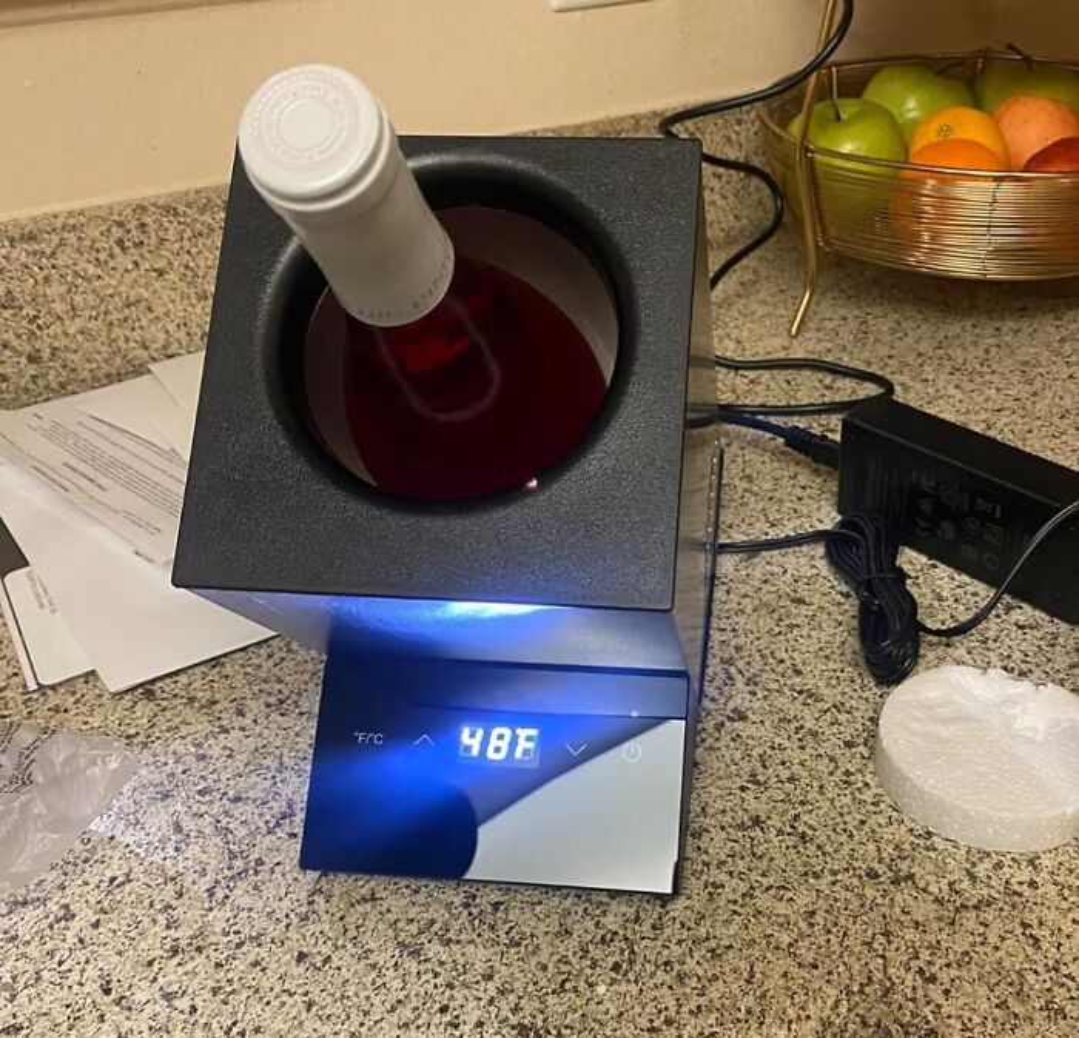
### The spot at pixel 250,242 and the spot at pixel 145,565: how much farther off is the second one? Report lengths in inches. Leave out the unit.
5.9

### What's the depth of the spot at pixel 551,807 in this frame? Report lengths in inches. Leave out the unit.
23.2

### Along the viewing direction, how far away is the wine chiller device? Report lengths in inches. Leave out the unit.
20.4

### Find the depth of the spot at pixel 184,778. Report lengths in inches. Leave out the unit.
25.1

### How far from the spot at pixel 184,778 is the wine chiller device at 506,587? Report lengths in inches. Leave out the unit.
7.3

